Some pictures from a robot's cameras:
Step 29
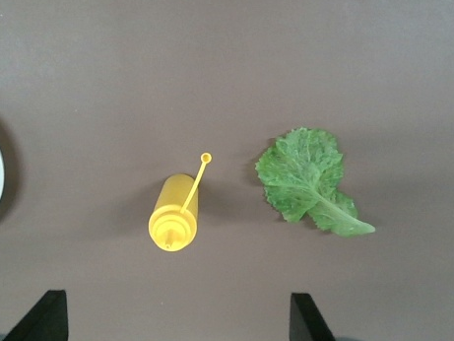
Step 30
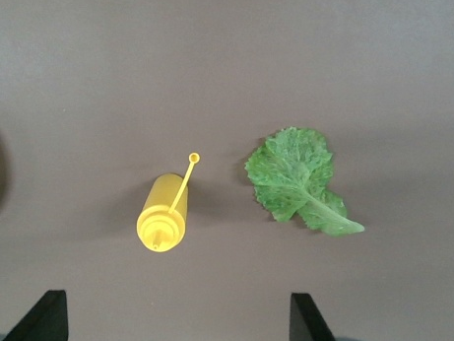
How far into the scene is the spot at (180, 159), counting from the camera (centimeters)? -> 49.9 centimeters
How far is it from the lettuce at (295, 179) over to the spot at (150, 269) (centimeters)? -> 23.5 centimeters
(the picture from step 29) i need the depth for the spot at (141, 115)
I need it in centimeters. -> 48.4 centimeters
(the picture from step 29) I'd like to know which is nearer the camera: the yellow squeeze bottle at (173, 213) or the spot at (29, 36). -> the yellow squeeze bottle at (173, 213)
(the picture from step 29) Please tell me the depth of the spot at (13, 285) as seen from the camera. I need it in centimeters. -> 52.4 centimeters
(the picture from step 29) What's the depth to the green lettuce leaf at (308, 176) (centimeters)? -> 49.5 centimeters
